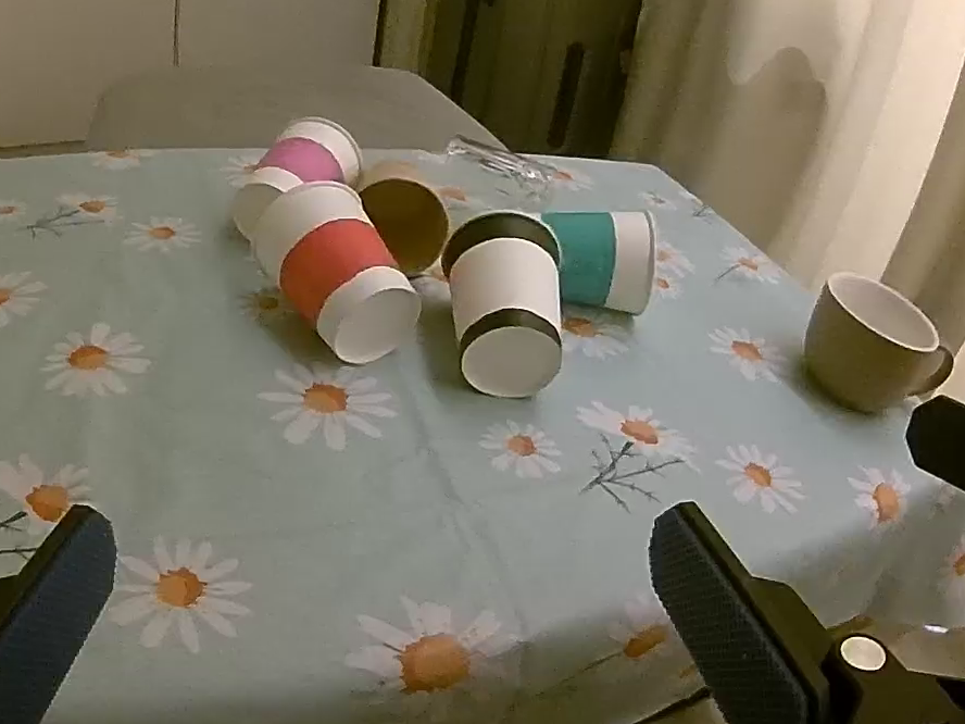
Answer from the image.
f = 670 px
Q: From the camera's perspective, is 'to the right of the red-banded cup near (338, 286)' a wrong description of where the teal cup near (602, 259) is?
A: no
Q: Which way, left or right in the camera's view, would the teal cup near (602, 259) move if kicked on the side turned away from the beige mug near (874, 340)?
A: right
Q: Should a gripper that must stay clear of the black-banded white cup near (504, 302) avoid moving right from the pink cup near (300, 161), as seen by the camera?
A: yes
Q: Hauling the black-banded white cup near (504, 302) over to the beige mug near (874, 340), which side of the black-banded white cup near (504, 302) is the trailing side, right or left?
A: left
